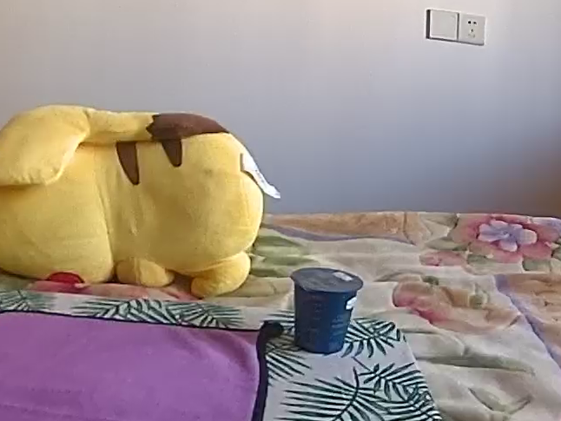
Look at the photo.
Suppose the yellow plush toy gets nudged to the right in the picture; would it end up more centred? yes
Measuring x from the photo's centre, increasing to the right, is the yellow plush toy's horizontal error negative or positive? negative
